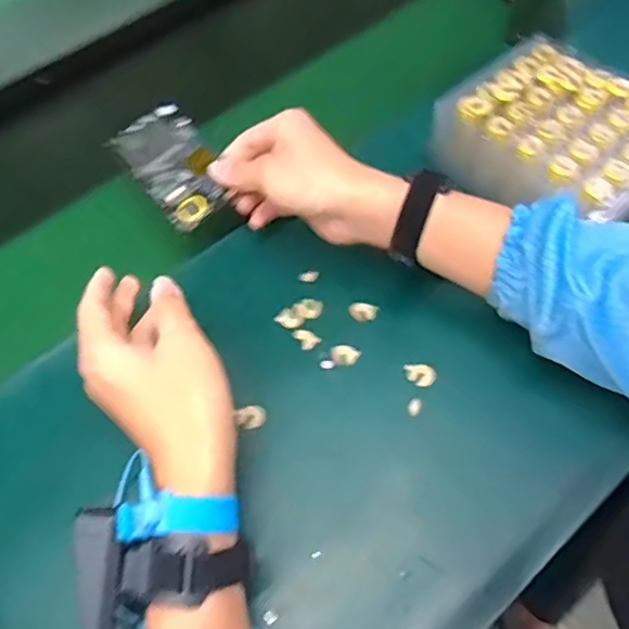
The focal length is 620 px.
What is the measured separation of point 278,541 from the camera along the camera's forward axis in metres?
0.414

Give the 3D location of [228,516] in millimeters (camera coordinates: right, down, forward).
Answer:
(-50, 118, 361)

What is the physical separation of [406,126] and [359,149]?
62 mm

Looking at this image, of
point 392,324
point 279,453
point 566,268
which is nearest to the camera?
point 566,268

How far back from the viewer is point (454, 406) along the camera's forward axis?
0.454 m

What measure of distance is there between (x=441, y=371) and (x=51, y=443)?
302mm

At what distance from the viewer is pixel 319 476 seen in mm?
433

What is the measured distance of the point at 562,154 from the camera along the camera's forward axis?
48.8 centimetres

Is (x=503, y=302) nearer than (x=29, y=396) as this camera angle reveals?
Yes

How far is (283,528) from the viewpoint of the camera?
41.8 centimetres

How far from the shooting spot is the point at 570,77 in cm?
52.8

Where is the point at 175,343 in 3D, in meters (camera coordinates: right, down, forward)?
(-0.086, 0.018, 0.380)

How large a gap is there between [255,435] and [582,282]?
245 millimetres

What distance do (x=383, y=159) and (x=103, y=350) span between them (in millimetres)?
500

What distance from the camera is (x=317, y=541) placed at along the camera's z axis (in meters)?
0.414

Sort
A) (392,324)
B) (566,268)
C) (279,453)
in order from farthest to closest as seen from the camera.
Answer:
(392,324) → (279,453) → (566,268)

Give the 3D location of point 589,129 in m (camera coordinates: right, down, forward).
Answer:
(0.223, -0.150, 0.500)

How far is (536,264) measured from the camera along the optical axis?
0.395 metres

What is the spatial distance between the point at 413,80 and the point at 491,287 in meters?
0.383

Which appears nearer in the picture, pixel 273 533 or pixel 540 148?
pixel 273 533

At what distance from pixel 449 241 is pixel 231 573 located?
0.833 ft

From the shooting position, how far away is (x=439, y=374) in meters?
0.468

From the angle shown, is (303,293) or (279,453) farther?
(303,293)
